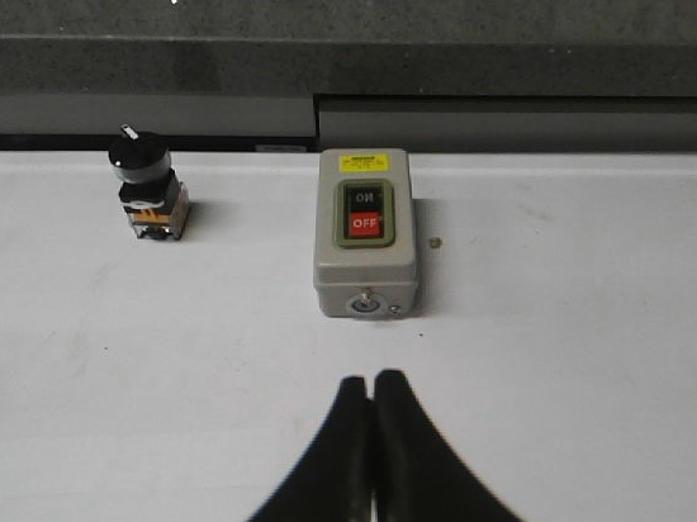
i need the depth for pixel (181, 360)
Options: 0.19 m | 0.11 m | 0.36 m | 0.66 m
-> 0.36 m
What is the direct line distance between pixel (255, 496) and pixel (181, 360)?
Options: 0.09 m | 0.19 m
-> 0.09 m
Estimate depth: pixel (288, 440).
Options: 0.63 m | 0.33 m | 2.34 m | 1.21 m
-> 0.33 m
